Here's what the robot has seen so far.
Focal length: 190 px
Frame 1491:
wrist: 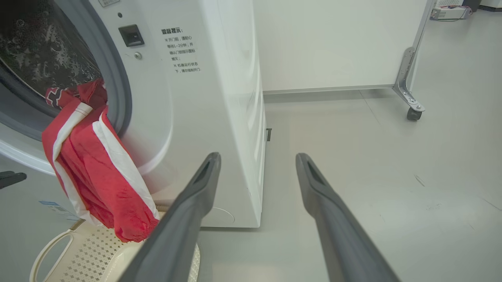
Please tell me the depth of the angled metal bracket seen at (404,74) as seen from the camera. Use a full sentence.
The estimated depth of the angled metal bracket seen at (404,74) from the camera is 762 millimeters.
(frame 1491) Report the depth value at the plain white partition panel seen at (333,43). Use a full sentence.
The depth at the plain white partition panel seen at (333,43) is 719 millimeters.
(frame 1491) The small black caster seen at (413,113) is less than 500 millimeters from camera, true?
no
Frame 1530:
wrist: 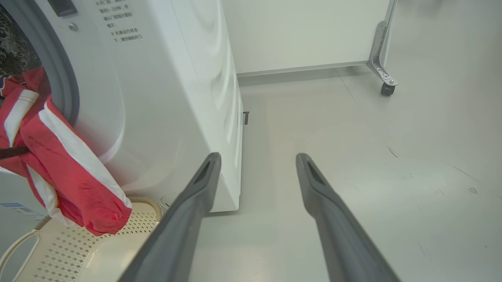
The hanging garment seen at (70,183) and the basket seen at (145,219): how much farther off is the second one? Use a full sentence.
The depth gap between the hanging garment seen at (70,183) and the farther basket seen at (145,219) is 148 millimeters.
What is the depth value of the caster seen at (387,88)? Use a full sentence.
The depth at the caster seen at (387,88) is 715 millimeters.
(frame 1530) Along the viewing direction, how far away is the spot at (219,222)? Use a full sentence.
The camera is separated from the spot at (219,222) by 481 millimeters.
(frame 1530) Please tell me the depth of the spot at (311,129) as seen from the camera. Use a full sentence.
The estimated depth of the spot at (311,129) from the camera is 671 millimeters.
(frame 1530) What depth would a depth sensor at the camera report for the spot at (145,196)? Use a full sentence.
The range from the camera to the spot at (145,196) is 393 millimeters.
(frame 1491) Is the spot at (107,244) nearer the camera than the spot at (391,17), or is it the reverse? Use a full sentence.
Of the spot at (391,17) and the spot at (107,244), the one nearer the lens is the spot at (107,244).
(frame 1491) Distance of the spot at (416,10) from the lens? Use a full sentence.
Along the camera's viewing axis, the spot at (416,10) is 620 millimeters out.
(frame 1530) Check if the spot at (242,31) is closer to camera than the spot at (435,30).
yes
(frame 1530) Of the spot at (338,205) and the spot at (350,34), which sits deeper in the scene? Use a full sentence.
Seen from the camera, of the spot at (338,205) and the spot at (350,34) the further one is the spot at (350,34).
